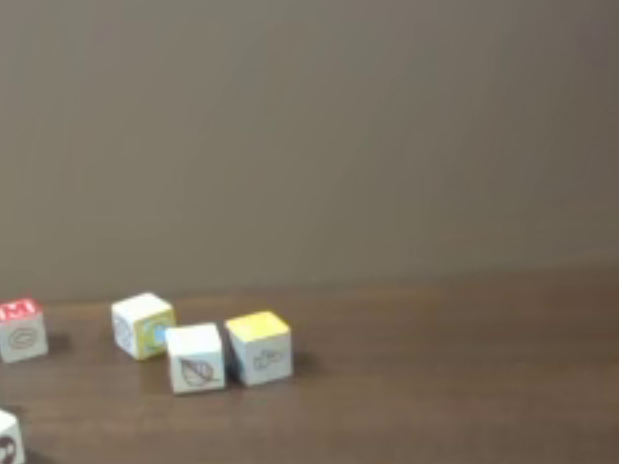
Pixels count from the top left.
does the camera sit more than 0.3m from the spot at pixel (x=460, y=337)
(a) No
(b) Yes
(b)
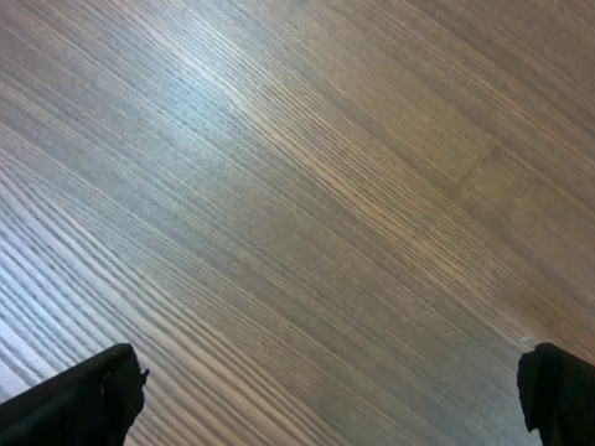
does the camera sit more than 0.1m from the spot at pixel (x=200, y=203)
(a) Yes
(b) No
(a)
